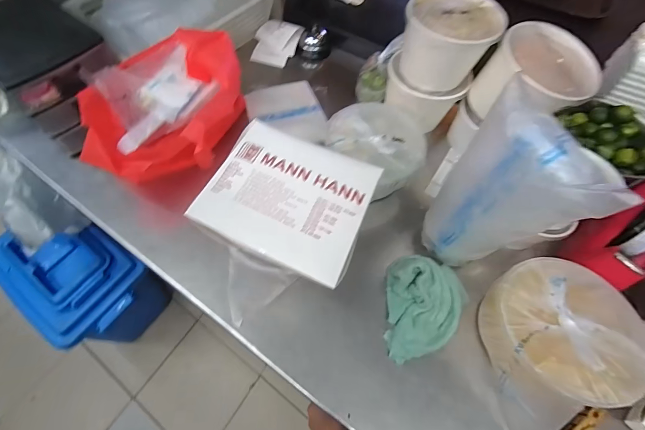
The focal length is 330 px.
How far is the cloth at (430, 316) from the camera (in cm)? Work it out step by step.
Edge pixels: (418, 255), (418, 358)
Real size ~ 13.6 cm
Size in the image = 358 - 255 = 103 px
Distance = focal length * real size / size in the image = 330 * 13.6 / 103 = 43.6 cm
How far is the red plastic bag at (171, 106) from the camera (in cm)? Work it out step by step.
Edge pixels: (78, 106), (245, 106)
Real size ~ 26.7 cm
Size in the image = 245 - 78 = 167 px
Distance = focal length * real size / size in the image = 330 * 26.7 / 167 = 52.8 cm
